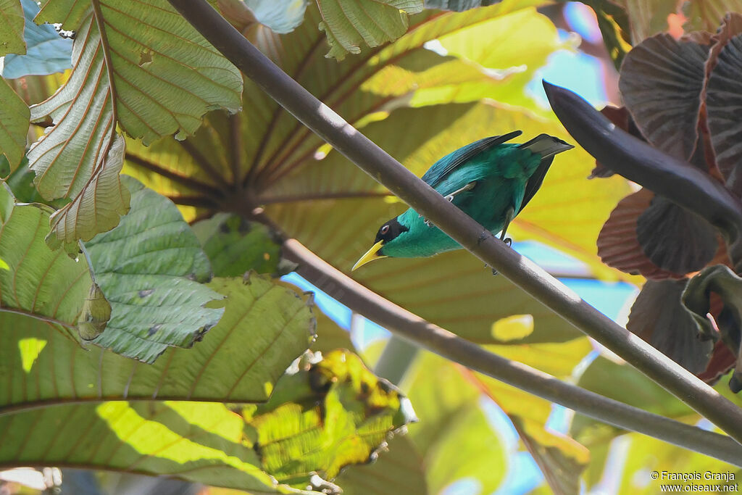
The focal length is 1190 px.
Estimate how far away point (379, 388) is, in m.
0.634
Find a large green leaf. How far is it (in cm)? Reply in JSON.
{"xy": [447, 273], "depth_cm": 70.4}
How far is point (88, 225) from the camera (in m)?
0.507
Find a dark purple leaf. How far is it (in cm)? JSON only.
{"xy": [665, 90], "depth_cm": 54.5}
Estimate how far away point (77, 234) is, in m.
0.505
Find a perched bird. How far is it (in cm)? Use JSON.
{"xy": [472, 191], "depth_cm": 66.9}
